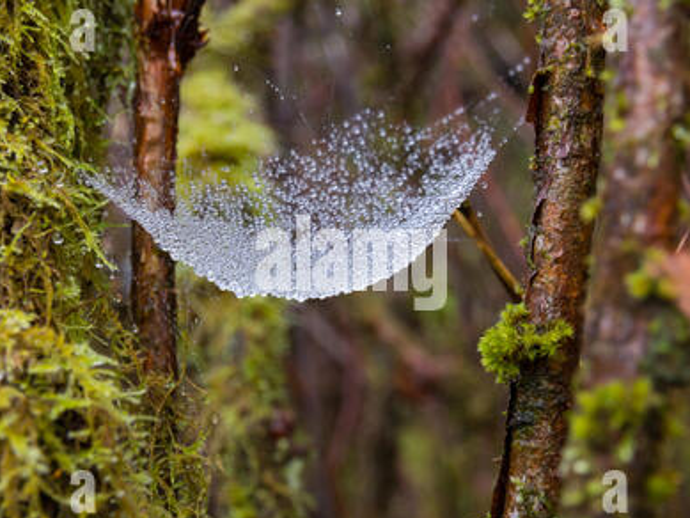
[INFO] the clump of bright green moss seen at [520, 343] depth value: 32 cm
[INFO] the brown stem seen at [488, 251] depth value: 36 cm
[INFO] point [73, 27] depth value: 37 cm
